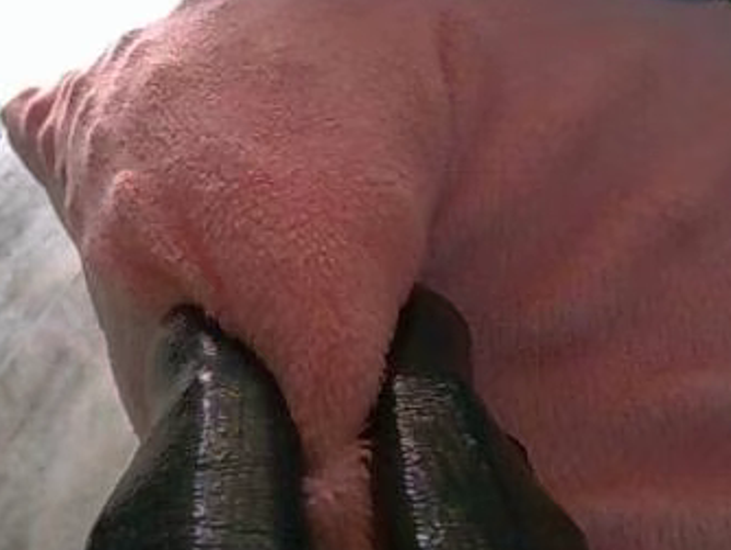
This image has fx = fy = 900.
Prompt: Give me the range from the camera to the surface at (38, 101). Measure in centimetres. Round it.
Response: 17 centimetres

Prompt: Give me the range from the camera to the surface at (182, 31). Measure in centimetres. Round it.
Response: 11 centimetres

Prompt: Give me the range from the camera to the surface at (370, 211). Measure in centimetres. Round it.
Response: 8 centimetres

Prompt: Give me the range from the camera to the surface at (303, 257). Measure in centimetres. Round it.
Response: 8 centimetres

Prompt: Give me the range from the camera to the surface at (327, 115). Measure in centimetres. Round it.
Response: 9 centimetres

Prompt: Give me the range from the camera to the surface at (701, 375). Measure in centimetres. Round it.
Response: 11 centimetres

